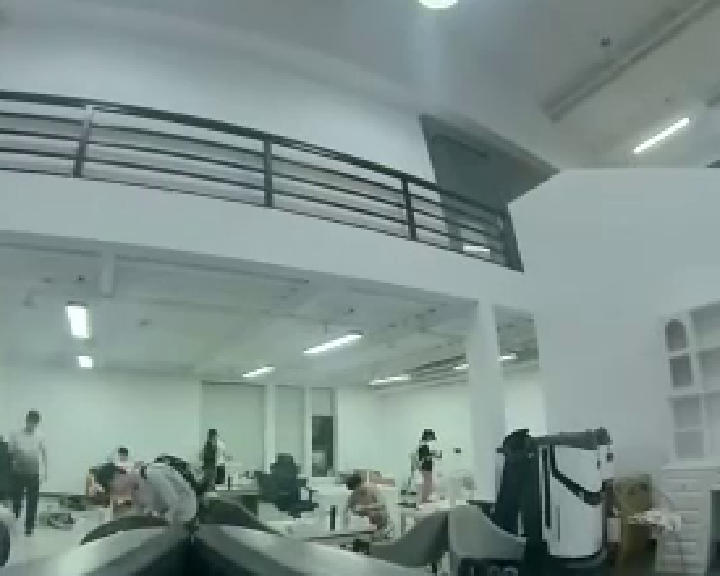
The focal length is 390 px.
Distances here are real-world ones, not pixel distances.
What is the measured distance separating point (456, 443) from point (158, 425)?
23.229ft

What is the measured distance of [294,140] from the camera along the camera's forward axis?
4252mm

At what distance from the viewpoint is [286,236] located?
3.538 m

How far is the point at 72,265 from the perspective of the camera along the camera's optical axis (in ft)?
10.459

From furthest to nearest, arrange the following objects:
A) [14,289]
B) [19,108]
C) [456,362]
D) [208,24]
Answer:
[456,362], [208,24], [14,289], [19,108]

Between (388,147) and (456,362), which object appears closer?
(388,147)

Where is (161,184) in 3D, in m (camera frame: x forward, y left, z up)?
(3.262, 1.750, 1.004)

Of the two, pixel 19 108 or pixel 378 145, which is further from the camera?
pixel 378 145

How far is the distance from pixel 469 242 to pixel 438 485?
6523 millimetres

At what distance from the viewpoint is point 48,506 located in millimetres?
4747

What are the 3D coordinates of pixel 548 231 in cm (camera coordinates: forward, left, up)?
(551.1, -251.4, 74.0)

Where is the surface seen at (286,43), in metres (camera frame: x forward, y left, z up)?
(4.733, 0.721, 3.164)

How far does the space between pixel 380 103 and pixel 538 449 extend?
15.916 feet

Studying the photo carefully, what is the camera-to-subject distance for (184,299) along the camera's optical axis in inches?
166.98

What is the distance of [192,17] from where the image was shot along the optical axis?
4050 millimetres

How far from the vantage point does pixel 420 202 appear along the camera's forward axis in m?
5.373

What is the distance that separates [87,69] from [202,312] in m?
3.216

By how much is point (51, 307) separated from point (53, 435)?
310.7 centimetres

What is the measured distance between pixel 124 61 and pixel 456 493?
6.793 m

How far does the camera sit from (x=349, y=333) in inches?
237.29

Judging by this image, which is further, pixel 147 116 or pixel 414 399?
pixel 414 399

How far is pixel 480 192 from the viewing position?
27.259 ft

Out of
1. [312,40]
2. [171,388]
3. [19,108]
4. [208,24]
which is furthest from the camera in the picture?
[171,388]
